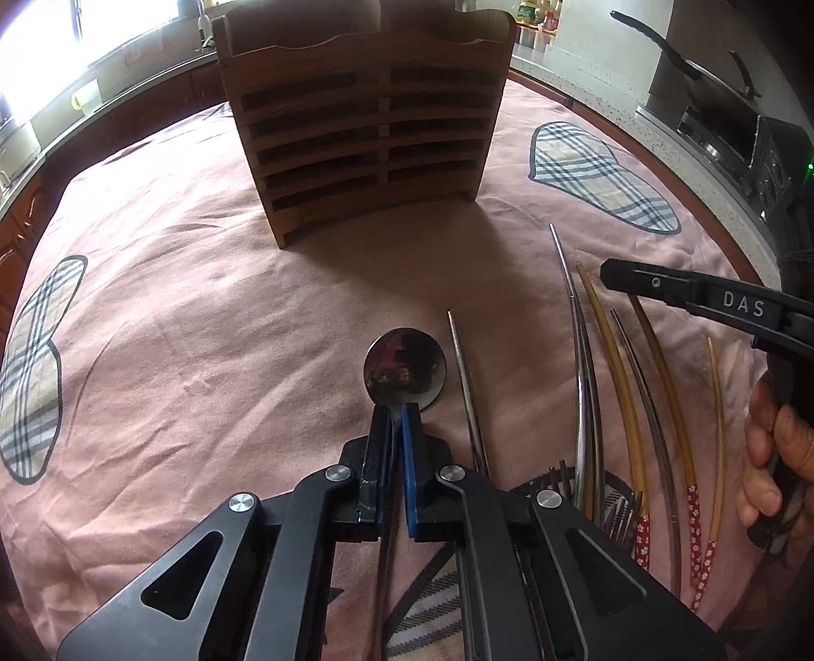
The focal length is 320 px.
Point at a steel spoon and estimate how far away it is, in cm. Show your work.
Location: (406, 367)
Edge pixels: (364, 382), (444, 358)
Size in the image = √((444 − 364)² + (382 − 358)²) = 84 px
Actual size ≈ 3.5 cm
Depth = focal length × actual size ÷ size in the image = 320 × 3.5 ÷ 84 = 13.3 cm
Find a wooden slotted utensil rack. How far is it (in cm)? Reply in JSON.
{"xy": [364, 120], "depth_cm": 12.8}
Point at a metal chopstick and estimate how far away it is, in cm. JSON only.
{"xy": [466, 379], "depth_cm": 13.2}
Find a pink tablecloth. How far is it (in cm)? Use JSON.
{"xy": [178, 316], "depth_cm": 14.5}
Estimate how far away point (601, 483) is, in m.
0.107
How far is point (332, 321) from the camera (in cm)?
14.7
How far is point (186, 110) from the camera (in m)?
0.749
